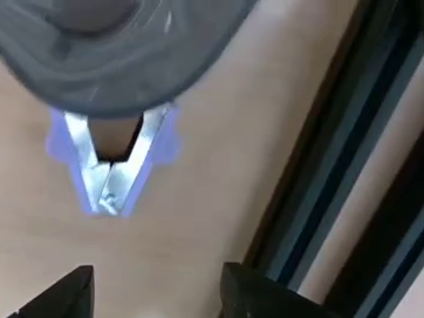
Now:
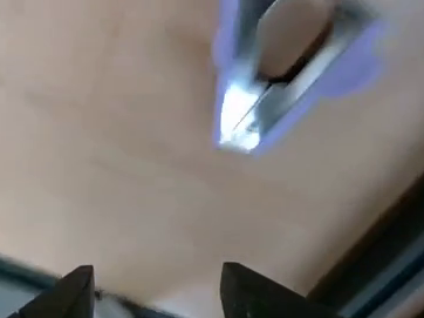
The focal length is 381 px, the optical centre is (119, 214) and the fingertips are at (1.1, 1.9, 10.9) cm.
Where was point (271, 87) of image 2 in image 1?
[114, 165]
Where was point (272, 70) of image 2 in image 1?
[113, 148]
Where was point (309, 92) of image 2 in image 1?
[145, 163]
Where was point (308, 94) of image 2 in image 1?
[145, 164]
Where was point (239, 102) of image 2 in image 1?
[94, 180]
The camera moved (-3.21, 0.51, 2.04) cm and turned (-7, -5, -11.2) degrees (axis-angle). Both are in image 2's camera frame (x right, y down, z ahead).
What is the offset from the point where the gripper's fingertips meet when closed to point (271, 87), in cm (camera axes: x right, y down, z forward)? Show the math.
Match in image 1: (114, 165)
Lens distortion: small
Without the rotation = (114, 165) rotated by (7, 5, 11.2) degrees = (162, 120)
Shift in x = 162 - 271 = -109 px
Pixels from centre = 162 - 119 = 43 px
Depth = (focal length · move right - pixels from centre · move ahead) / shift = (381 · (-3.21) - 43 · 2.04) / (-109) = (-1223.01 - 87.72) / (-109) = -1310.73 / (-109) = 12.0 cm
Right of the camera = (x - centre x) · depth / focal length = (271 - 119) · 12.0 / 381 = 4.8 cm
Down from the camera = (y - centre y) · depth / focal length = (87 - 214) · 12.0 / 381 = -4.0 cm
Offset = (right, down, depth) - fingertips = (4.8, -4.0, 12.0) - (1.1, 1.9, 10.9) = (3.7, -5.9, 1.1) cm
Is that point where the fingertips would close? no
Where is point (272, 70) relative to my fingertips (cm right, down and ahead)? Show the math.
Match in image 1: (113, 148)
Lens distortion: small
Without the rotation = (113, 148) rotated by (7, 5, 11.2) degrees = (164, 102)
Shift in x = 164 - 272 = -108 px
Pixels from centre = 164 - 119 = 45 px
Depth = (focal length · move right - pixels from centre · move ahead) / shift = (381 · (-3.21) - 45 · 2.04) / (-108) = (-1223.01 - 91.8) / (-108) = -1314.81 / (-108) = 12.2 cm
Right of the camera = (x - centre x) · depth / focal length = (272 - 119) · 12.2 / 381 = 4.9 cm
Down from the camera = (y - centre y) · depth / focal length = (70 - 214) · 12.2 / 381 = -4.6 cm
Offset = (right, down, depth) - fingertips = (4.9, -4.6, 12.2) - (1.1, 1.9, 10.9) = (3.8, -6.5, 1.3) cm
Is that point where the fingertips would close? no
